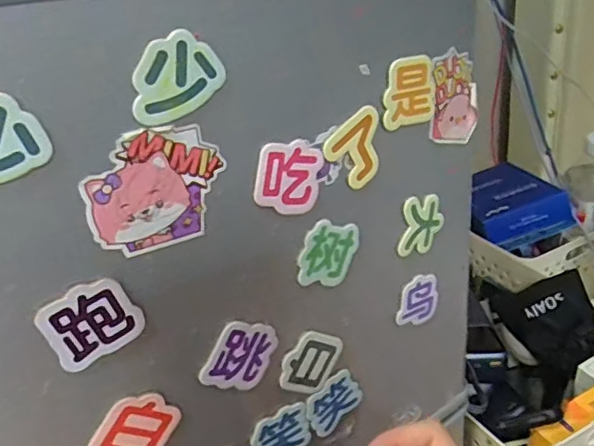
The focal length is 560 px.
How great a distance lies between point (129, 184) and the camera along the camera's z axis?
211 millimetres

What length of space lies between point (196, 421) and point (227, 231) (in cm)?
9.4

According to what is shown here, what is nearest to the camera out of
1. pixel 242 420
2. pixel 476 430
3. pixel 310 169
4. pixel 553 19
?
pixel 310 169

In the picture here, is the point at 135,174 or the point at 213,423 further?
the point at 213,423

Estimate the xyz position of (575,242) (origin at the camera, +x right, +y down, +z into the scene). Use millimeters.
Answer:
(344, 24, 670)

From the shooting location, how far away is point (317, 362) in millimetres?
293

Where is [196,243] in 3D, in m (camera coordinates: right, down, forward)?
(-0.041, 0.008, 0.234)

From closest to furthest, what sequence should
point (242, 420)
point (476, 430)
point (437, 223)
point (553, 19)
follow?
point (242, 420), point (437, 223), point (476, 430), point (553, 19)

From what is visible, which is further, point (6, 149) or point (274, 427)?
point (274, 427)

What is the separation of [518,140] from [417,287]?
30.28 inches

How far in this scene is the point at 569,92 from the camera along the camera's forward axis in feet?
2.893

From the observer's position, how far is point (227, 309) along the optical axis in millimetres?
254

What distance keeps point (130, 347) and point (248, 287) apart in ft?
0.184

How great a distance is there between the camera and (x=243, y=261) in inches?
9.90

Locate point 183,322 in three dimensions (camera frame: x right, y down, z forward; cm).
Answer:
(-4.8, 4.2, 24.3)

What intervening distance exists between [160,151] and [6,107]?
5.2 centimetres

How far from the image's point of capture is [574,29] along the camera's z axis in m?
0.859

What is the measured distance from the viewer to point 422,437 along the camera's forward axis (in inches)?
11.57

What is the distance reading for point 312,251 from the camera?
26.6 cm

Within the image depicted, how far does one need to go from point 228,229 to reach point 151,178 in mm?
41

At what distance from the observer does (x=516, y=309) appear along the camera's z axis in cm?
56.2

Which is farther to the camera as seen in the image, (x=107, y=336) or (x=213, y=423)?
(x=213, y=423)

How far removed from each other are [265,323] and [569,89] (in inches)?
31.88
